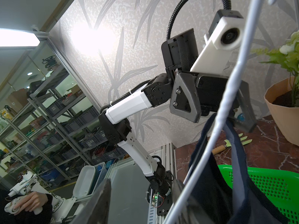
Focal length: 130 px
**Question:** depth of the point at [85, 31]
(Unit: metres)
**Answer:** around 0.645 m

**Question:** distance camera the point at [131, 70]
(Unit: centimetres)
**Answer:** around 70.7 cm

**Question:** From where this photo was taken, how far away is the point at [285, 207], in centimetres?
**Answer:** around 37.7 cm

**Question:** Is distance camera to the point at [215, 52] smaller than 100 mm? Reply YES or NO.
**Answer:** NO

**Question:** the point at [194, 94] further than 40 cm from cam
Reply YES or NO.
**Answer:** NO

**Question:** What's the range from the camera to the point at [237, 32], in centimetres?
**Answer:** around 17.6 cm

